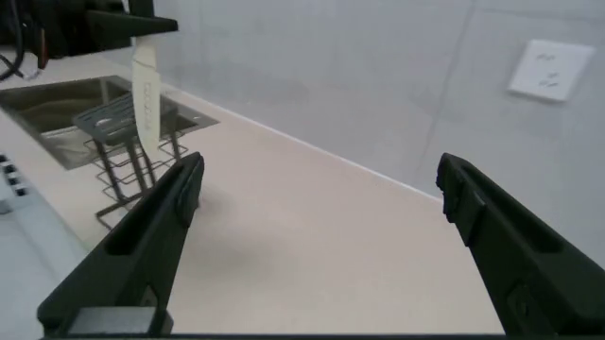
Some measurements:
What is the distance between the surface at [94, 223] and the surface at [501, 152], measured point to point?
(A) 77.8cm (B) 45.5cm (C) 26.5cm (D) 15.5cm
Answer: A
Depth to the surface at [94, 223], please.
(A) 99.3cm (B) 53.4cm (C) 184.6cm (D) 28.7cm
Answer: B
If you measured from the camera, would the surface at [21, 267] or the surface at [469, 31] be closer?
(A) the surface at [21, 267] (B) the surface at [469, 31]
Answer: B
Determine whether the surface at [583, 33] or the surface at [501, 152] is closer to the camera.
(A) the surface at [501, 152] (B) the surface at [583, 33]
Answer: B
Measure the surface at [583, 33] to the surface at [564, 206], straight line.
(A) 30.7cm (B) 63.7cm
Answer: A
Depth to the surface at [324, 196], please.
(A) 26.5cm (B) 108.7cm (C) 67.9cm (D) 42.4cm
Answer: C
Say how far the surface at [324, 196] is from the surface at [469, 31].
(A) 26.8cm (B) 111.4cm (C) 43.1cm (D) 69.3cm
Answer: C
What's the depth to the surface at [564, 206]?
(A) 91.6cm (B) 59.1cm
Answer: B
